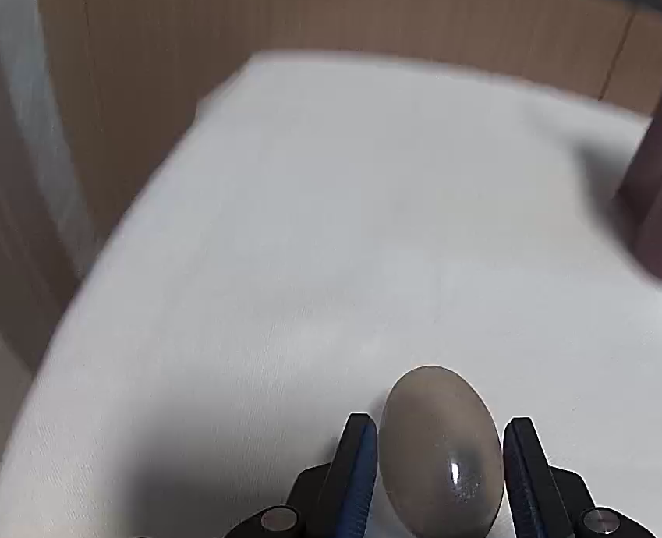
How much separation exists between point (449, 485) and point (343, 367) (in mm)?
61

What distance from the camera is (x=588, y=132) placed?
0.282 m

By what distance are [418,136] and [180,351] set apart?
0.573 ft

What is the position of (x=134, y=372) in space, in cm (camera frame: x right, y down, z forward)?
(-7.1, 3.5, 15.9)

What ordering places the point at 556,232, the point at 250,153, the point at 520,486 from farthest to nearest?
the point at 250,153 > the point at 556,232 > the point at 520,486

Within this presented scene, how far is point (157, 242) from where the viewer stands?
0.202 meters

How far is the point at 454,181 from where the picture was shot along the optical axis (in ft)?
0.771

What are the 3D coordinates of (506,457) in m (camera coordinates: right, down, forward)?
(0.042, 0.046, 0.105)

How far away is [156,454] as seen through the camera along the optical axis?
0.455 feet

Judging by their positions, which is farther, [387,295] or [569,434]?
[387,295]

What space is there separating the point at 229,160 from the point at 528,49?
22.6 cm

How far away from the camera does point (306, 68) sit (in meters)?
0.320

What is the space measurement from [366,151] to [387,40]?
0.436 ft

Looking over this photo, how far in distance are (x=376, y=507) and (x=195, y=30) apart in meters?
0.367

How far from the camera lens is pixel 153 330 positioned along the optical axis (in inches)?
6.74

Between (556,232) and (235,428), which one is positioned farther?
(556,232)

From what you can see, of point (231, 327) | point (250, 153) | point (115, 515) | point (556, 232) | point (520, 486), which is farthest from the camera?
point (250, 153)

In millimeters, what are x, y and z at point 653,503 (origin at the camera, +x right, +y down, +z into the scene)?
(105, 80, 121)

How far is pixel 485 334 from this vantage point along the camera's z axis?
17.1 centimetres

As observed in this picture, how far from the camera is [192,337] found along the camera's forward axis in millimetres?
169

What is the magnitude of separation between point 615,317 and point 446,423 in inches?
4.32

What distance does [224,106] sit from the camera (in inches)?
11.09

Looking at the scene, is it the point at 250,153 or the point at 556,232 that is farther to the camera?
the point at 250,153
